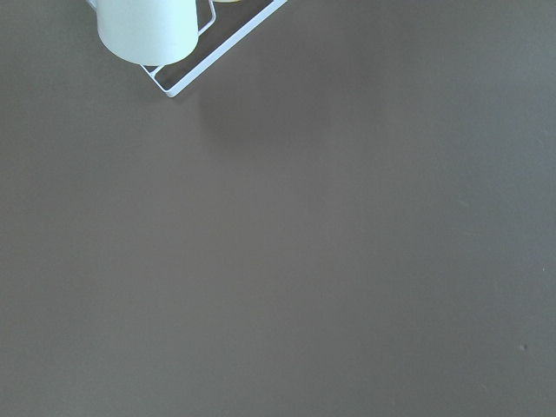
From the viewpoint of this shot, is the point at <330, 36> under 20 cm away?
Nope.
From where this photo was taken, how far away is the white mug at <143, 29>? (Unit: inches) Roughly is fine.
11
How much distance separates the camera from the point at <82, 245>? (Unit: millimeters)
387
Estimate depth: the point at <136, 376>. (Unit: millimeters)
371
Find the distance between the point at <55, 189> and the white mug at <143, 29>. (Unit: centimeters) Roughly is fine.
21
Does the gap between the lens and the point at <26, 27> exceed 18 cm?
Yep.
